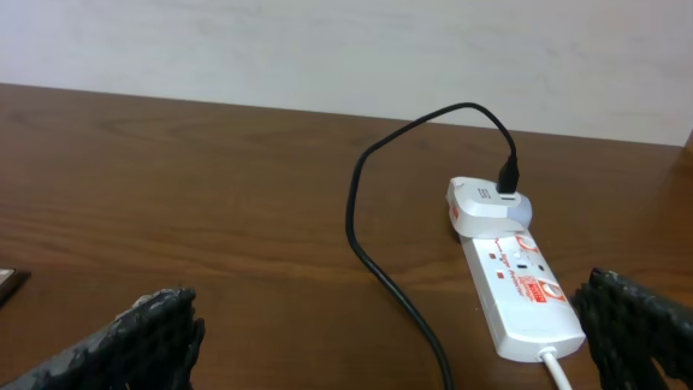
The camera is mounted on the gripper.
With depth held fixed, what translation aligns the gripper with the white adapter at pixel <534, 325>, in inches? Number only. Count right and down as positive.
4.4, 5.5
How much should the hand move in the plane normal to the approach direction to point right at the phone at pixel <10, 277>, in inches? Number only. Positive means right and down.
-10.4, 4.5
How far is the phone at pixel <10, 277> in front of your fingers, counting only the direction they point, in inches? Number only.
5.8
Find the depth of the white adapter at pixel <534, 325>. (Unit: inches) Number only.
10.7
